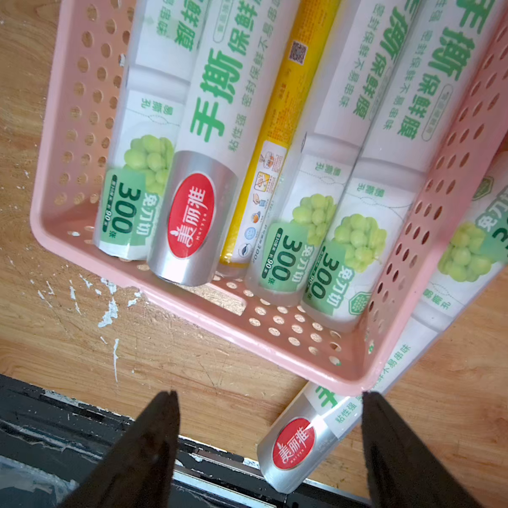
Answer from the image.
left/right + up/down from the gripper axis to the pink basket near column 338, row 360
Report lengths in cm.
right by 4.2 / down by 6.3
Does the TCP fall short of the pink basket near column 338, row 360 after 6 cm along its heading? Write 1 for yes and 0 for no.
1
